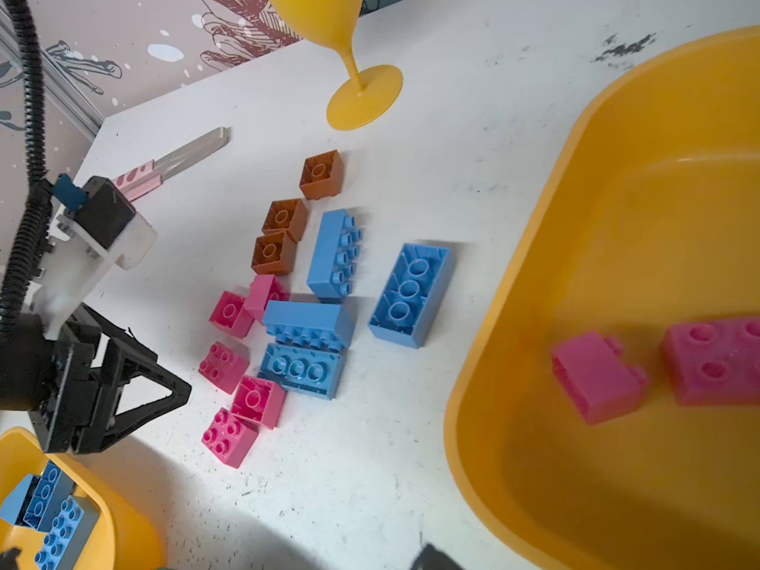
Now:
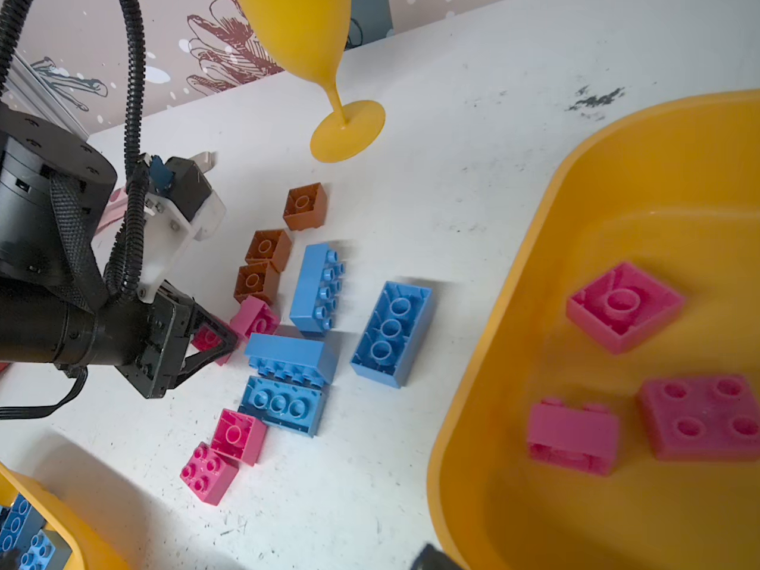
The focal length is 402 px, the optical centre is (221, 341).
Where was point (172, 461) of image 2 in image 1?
[193, 429]
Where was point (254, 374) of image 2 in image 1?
[272, 341]
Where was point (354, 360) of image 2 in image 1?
[372, 322]
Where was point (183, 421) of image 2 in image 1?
[203, 390]
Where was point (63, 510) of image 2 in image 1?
[90, 477]
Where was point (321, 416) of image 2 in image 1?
[339, 378]
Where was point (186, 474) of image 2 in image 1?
[208, 438]
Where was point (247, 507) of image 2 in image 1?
[267, 468]
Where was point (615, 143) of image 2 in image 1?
[642, 87]
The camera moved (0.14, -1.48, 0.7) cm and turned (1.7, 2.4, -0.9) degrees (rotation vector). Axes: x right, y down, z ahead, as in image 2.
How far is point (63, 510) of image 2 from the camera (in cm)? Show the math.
In image 1: (90, 477)
Lens distortion: small, but non-square pixels can throw off triangulation
Depth ≈ 35.8 cm
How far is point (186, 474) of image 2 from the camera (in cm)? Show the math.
In image 1: (208, 438)
Lens distortion: small, but non-square pixels can throw off triangulation
Depth ≈ 31.3 cm
